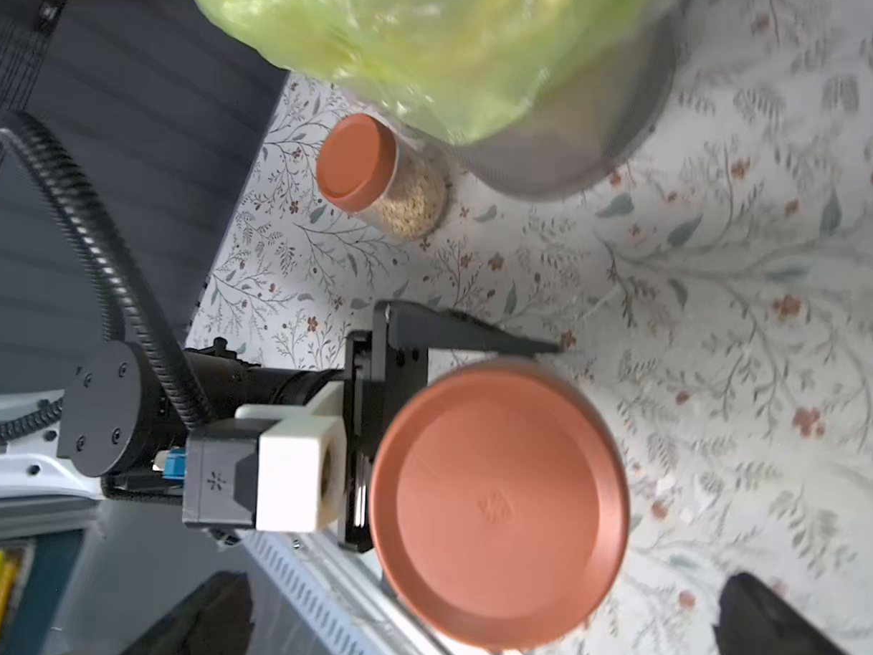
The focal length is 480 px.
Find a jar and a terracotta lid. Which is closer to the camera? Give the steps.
Jar: pixel (377, 178), depth ≈ 42.6 cm
Terracotta lid: pixel (497, 482), depth ≈ 15.0 cm
Depths: 15.0 < 42.6
Closer: terracotta lid
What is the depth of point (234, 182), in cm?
75.6
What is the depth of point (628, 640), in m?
0.356
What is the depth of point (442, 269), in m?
0.505
